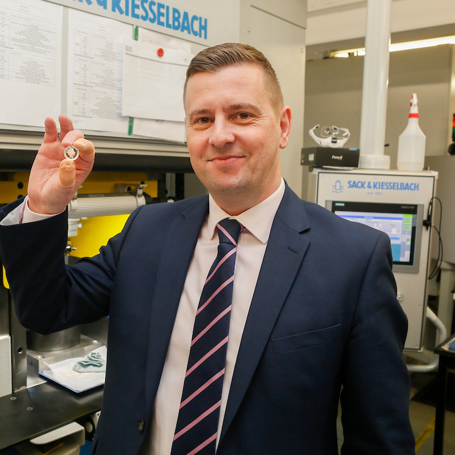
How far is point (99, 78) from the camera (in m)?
1.286
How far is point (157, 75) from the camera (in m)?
1.433
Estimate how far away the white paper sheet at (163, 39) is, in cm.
144.6
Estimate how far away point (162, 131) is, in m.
1.475
